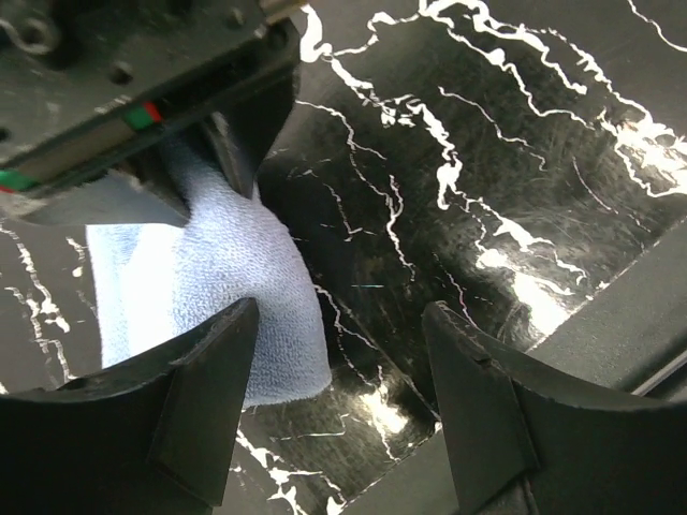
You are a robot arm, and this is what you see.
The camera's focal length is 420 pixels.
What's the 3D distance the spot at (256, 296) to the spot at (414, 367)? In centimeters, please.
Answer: 8.3 cm
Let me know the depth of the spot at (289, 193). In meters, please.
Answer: 0.211 m
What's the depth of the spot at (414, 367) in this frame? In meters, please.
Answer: 0.187 m
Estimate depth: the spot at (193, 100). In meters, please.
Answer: 0.078 m
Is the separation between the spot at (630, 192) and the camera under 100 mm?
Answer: No
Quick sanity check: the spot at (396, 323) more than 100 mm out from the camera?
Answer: Yes
